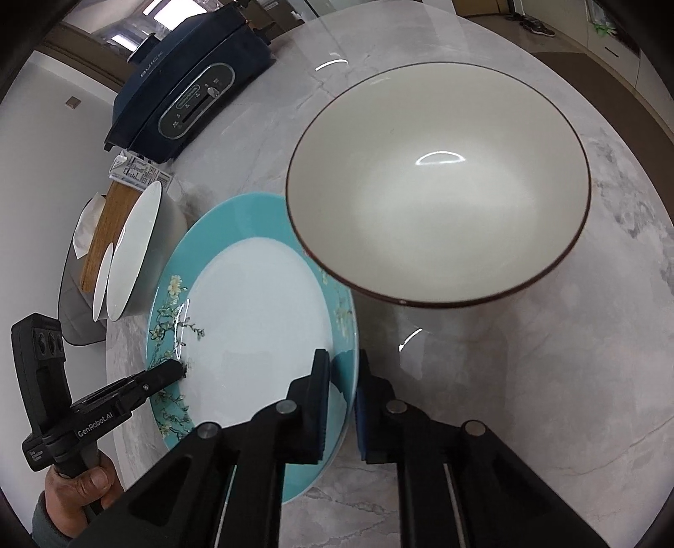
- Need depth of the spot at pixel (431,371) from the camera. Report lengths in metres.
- Around 0.12 m
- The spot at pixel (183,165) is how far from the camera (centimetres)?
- Around 34 cm
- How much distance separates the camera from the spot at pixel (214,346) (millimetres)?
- Around 180 mm
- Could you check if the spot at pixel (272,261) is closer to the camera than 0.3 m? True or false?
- True
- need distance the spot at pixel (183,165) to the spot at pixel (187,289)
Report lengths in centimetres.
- Around 28 cm
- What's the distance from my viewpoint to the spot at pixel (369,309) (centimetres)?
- Around 15 cm
